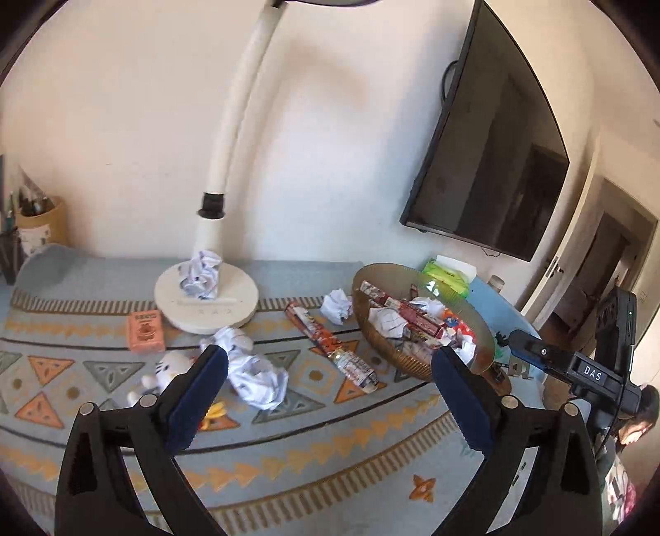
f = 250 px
Given pixel (332, 118) and pixel (333, 449), return the one farther from the camera. Format: JSON
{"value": "pixel (332, 118)"}
Please tell me the depth of pixel (312, 312) as seen from the camera. (in millimeters) Format: JSON
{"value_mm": 401}
what depth is pixel (237, 130) at
(in millimeters) Format: JSON
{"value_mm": 264}
What is the distance between the camera and pixel (255, 234)? (in millimeters) Format: JSON
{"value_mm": 438}
Depth reading at pixel (146, 179)? (in millimeters) Format: JSON
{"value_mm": 294}
Distance of pixel (243, 340) from the lens? (in millimeters) Format: JSON
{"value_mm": 267}
